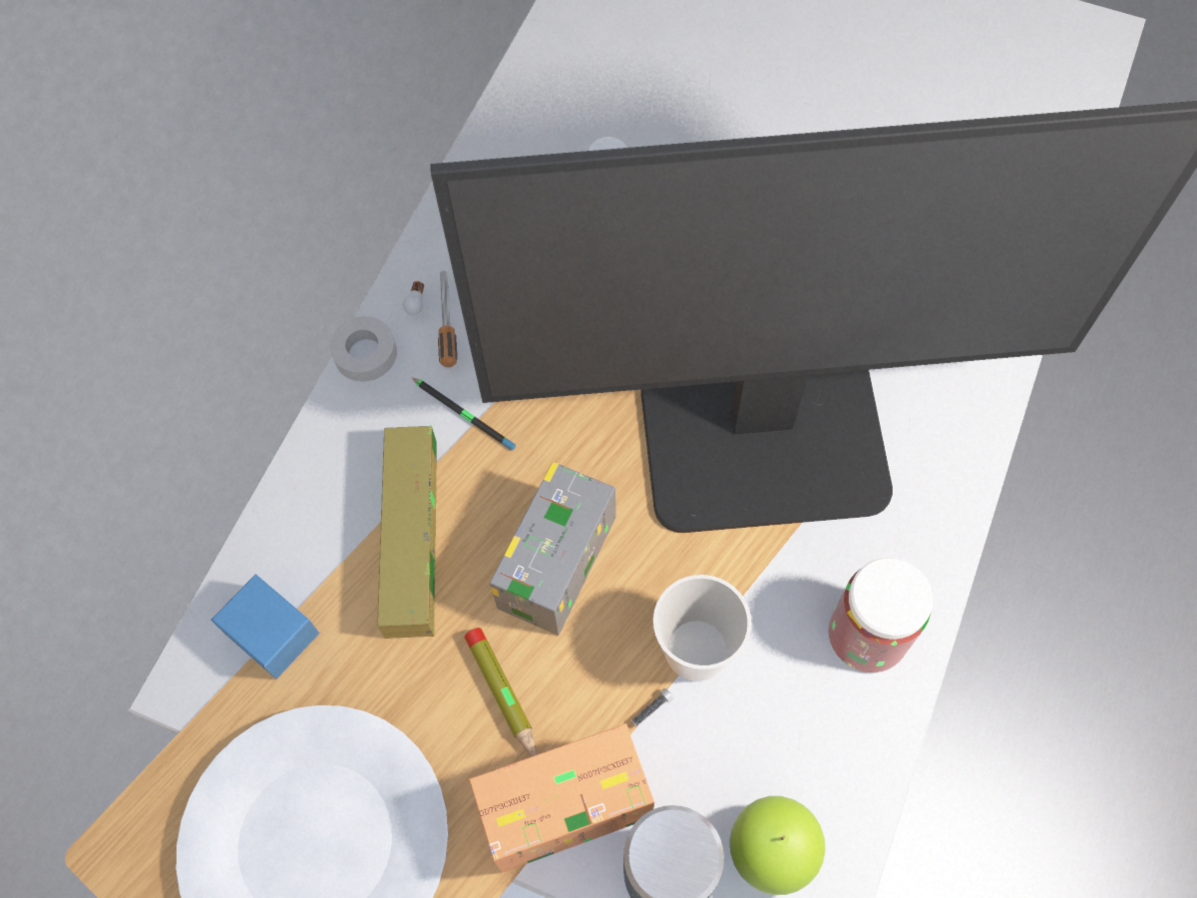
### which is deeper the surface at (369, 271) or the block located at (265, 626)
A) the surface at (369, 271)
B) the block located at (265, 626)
A

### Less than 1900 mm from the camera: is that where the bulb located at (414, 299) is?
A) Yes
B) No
A

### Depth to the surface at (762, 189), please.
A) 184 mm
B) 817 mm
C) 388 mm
B

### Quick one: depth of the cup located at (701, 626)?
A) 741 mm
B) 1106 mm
B

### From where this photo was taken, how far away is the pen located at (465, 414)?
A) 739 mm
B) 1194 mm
B

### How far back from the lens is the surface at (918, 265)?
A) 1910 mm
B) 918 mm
B

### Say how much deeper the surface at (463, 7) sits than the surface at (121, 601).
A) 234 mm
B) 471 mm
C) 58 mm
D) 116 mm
B

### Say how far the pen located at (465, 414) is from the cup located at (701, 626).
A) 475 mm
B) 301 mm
B

